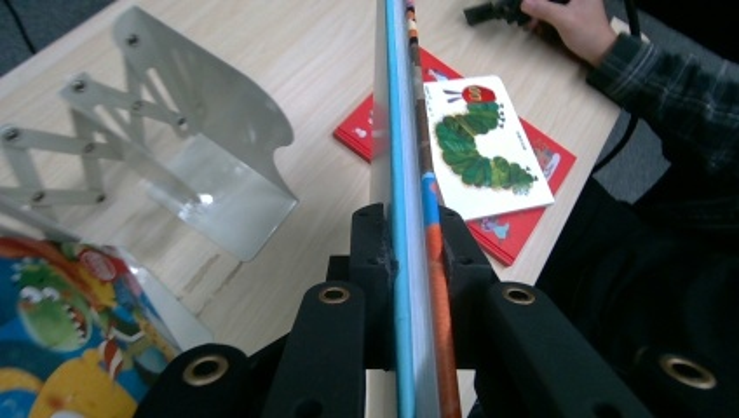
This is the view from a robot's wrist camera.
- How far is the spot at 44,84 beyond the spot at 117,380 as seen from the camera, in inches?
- 6.1 in.
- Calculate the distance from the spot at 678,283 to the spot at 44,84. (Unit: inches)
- 29.1 in.
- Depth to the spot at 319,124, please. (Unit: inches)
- 17.4 in.
